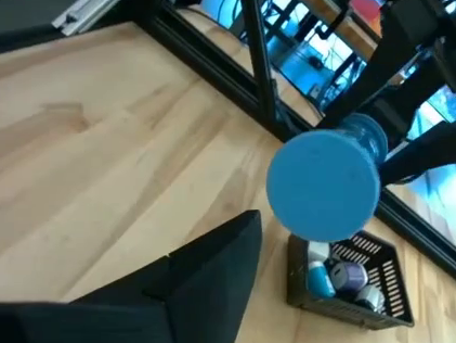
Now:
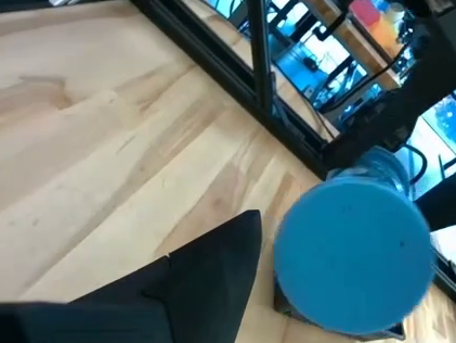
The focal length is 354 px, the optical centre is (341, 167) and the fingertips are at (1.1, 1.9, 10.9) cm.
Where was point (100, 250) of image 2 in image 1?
[124, 258]
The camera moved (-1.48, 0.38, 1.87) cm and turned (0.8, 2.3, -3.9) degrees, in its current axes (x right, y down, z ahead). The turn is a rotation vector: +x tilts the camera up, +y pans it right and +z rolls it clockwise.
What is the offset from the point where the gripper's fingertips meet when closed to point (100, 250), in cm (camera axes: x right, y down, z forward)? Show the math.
Same point in image 1: (124, 258)
Lens distortion: small
Corrected for the turn = (124, 258) rotated by (-0.8, -2.3, 3.9) degrees = (97, 250)
Parallax in x = 97 - 100 = -3 px, too small to triangulate
Depth ≈ 25.6 cm
Right of the camera ≈ -17.7 cm
Down from the camera ≈ 6.1 cm
Offset = (right, down, depth) - fingertips = (-17.7, 6.1, 25.6) - (1.1, 1.9, 10.9) = (-18.8, 4.2, 14.7) cm
Between the fingers? no
